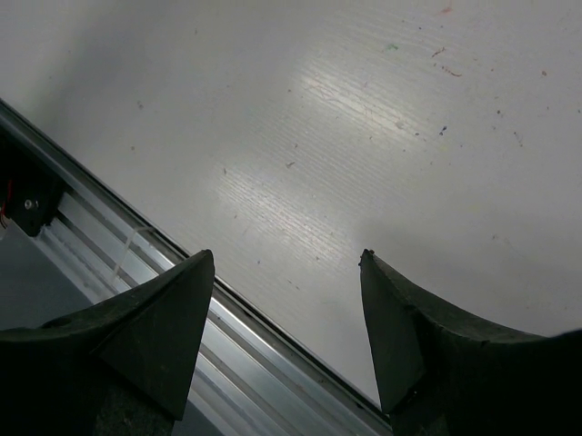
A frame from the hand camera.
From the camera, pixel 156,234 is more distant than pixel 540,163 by 11 cm.
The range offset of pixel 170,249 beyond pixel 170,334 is 21 cm.
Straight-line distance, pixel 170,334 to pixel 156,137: 26 cm.
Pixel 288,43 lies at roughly 27 cm from the camera.
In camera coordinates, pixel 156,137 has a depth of 32 cm.
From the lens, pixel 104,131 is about 35 cm away.
